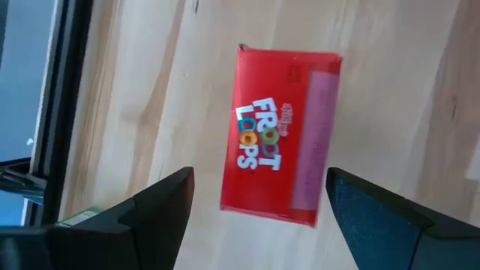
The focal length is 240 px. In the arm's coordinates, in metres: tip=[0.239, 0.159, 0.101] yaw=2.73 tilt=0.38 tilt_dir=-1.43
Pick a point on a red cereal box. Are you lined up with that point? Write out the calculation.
Red cereal box: pixel (279, 135)
Where the gripper would land: (264, 179)
Error right in the image ≈ 0.007 m
Error up in the image ≈ 0.019 m
Image right, in the arm's axes = (cos(yaw), sin(yaw)) = (cos(2.73), sin(2.73)) = (-0.916, 0.400)
Image up, in the arm's axes = (-sin(yaw), cos(yaw)) = (-0.400, -0.916)
Move = error right × image right + error up × image up = 0.007 × (-0.916, 0.400) + 0.019 × (-0.400, -0.916) = (-0.014, -0.015) m
Goal = tip + move = (0.239, 0.159) + (-0.014, -0.015) = (0.225, 0.144) m
Distance to move = √((-0.014)² + (-0.015)²) = 0.021 m
Lined up (within 0.02 m)? 0.021 ≥ 0.02, so no
